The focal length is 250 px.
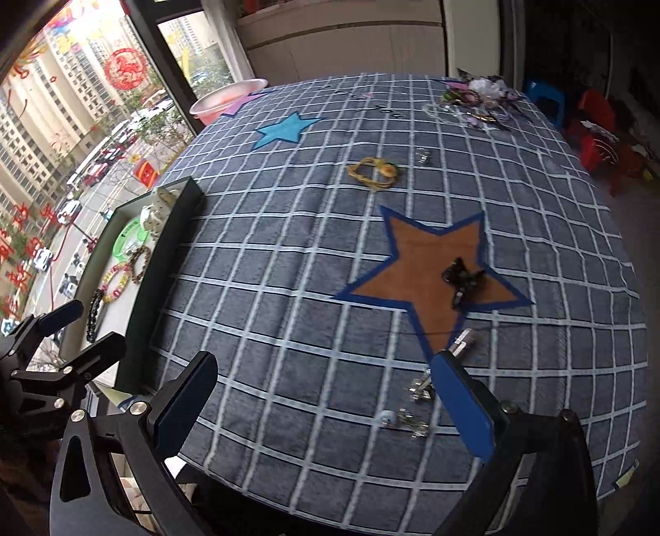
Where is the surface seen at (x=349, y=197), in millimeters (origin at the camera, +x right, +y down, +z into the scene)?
(27, -87, 250)

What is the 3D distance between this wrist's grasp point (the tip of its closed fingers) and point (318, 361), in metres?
0.054

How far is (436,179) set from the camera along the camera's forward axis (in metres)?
0.239

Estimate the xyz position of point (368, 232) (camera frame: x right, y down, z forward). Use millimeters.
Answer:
(41, -44, 224)

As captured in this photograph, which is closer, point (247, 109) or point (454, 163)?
point (454, 163)

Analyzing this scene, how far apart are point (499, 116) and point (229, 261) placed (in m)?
0.473

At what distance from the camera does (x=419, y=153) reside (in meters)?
0.264

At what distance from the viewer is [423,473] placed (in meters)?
0.125

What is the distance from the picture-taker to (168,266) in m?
0.264

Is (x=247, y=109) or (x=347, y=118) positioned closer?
(x=347, y=118)

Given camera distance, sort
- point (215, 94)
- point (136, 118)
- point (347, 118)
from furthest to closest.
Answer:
point (215, 94) → point (136, 118) → point (347, 118)

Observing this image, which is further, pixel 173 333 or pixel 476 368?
pixel 173 333

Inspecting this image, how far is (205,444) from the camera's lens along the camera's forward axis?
0.533 feet

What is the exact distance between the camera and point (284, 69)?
3.656 feet

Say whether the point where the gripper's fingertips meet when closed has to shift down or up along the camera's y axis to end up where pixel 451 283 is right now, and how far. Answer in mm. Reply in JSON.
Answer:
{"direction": "up", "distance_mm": 36}

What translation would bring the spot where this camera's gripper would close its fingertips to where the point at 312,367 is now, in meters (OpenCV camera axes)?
(-0.009, 0.026, 0.049)

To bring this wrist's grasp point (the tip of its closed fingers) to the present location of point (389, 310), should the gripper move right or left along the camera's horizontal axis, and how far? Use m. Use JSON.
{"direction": "right", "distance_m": 0.048}

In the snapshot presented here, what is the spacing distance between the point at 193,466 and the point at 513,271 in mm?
322

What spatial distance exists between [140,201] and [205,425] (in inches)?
14.66

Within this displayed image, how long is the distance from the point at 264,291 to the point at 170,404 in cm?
15.5

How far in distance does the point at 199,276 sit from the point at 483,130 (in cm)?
42.7

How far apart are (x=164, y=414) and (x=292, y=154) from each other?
0.333m

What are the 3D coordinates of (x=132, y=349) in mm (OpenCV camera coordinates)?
(-192, 68, 196)

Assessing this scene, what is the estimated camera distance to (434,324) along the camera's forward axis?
0.564ft

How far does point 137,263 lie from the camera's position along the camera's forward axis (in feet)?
0.935

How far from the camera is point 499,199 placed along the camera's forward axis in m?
0.209

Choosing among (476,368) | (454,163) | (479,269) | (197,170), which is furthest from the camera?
(197,170)
